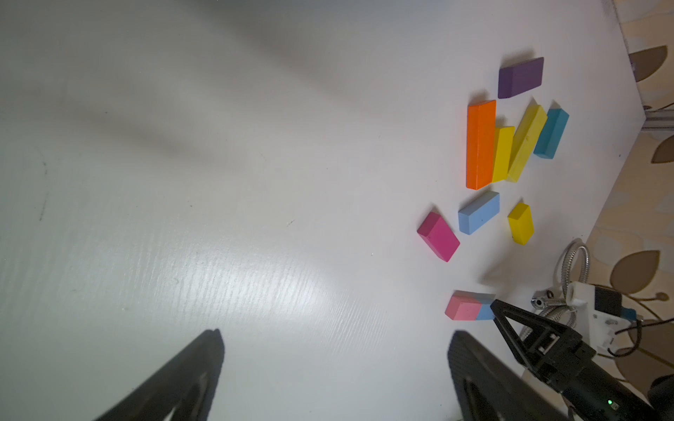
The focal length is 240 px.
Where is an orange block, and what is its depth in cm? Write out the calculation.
Position in the image: (481, 111)
Endpoints: (467, 144), (494, 145)
Apparent size = sqrt((494 - 467)**2 + (145 - 144)**2) = 27 px
True size ~ 3.0 cm
Depth = focal length * true size / apparent size = 240 * 3.0 / 27 = 26.7 cm
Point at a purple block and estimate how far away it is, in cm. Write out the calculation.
Position in the image: (520, 78)
Endpoints: (517, 64), (524, 91)
Apparent size = sqrt((524 - 517)**2 + (91 - 64)**2) = 28 px
True size ~ 3.0 cm
Depth = focal length * true size / apparent size = 240 * 3.0 / 28 = 25.7 cm
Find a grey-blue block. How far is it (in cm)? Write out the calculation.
Position in the image: (483, 208)
Endpoints: (459, 227), (499, 196)
Apparent size = sqrt((499 - 459)**2 + (227 - 196)**2) = 51 px
True size ~ 6.5 cm
Depth = focal length * true size / apparent size = 240 * 6.5 / 51 = 30.6 cm
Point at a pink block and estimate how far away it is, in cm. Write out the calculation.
Position in the image: (436, 233)
Endpoints: (428, 245), (449, 228)
Apparent size = sqrt((449 - 428)**2 + (245 - 228)**2) = 27 px
True size ~ 3.2 cm
Depth = focal length * true size / apparent size = 240 * 3.2 / 27 = 28.4 cm
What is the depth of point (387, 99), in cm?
20.7
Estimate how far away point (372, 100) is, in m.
0.199
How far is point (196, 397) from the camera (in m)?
0.081
